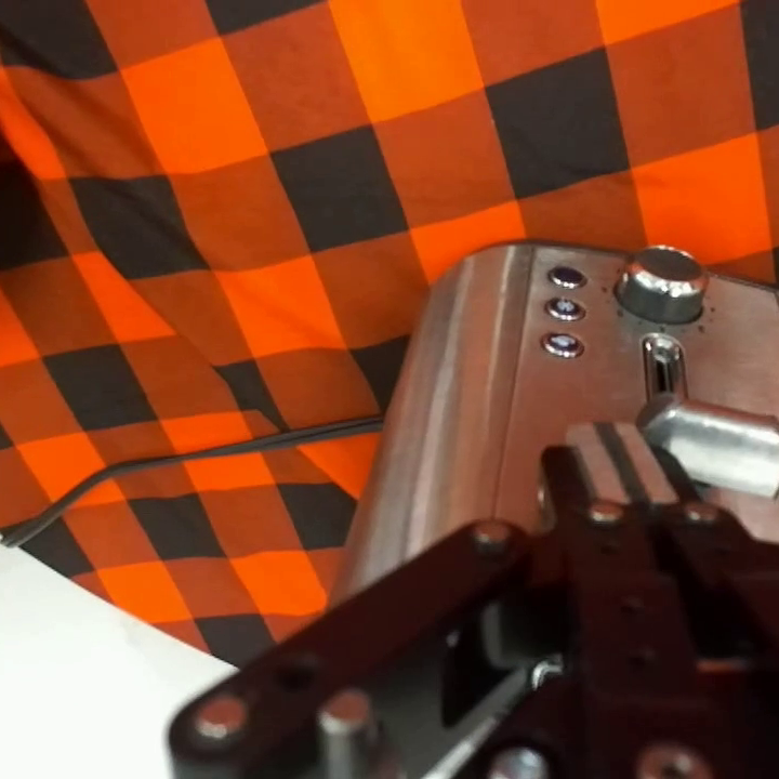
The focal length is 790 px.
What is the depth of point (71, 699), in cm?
69.6
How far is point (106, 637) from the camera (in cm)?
73.3
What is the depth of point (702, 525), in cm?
12.7
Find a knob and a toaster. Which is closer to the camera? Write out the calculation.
Knob: at (661, 287), depth ~ 23.4 cm
Toaster: at (466, 400), depth ~ 20.5 cm
Depths: 20.5 < 23.4
Closer: toaster
